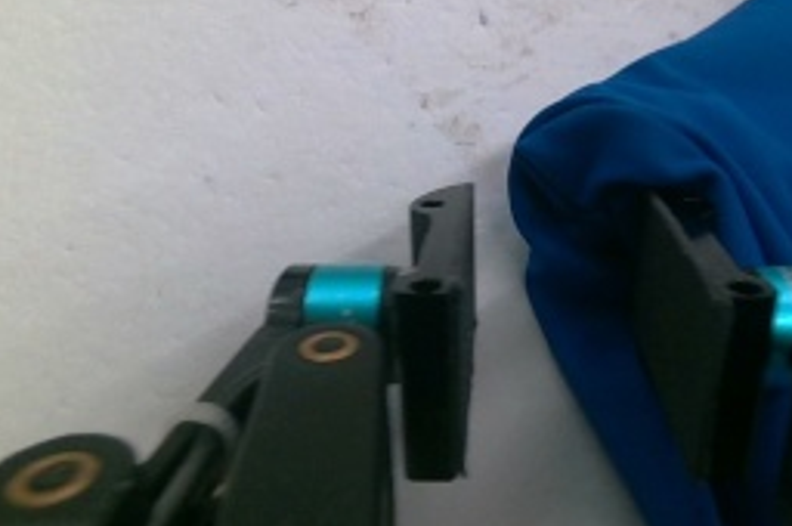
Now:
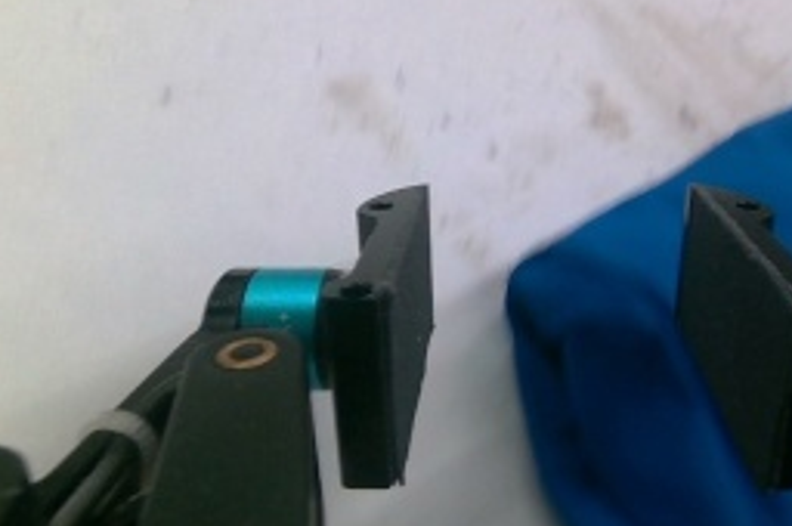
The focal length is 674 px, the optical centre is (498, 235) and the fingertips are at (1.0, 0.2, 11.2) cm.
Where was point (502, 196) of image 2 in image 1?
[496, 66]
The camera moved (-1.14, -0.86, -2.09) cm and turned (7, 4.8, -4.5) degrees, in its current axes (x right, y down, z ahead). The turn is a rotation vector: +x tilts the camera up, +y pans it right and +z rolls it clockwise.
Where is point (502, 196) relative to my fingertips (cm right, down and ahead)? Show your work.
Match in image 1: (496, 66)
Lens distortion: small
Without the rotation = (496, 66) rotated by (-7, -4.8, 4.5) degrees = (450, 149)
Disparity in x = 450 − 502 = -52 px
Pixels from centre = 450 − 498 = -48 px
Depth = (focal length × move right − pixels from centre × move ahead) / disparity = (674 × (-1.14) − (-48) × (-2.09)) / (-52) = (-768.36 − 100.32) / (-52) = -868.68 / (-52) = 16.7 cm
Right of the camera = (x − centre x) × depth / focal length = (502 − 498) × 16.7 / 674 = 0.1 cm
Down from the camera = (y − centre y) × depth / focal length = (196 − 235) × 16.7 / 674 = -1.0 cm
From the fingertips = (right, down, depth) − fingertips = (0.1, -1.0, 16.7) − (1.0, 0.2, 11.2) = (-0.9, -1.2, 5.5) cm
Between the fingers? no
